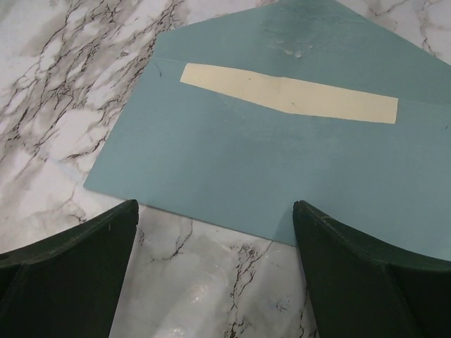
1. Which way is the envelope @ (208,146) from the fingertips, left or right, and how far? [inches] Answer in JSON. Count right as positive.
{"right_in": -0.2}
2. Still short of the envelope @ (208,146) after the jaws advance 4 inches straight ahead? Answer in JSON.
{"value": false}
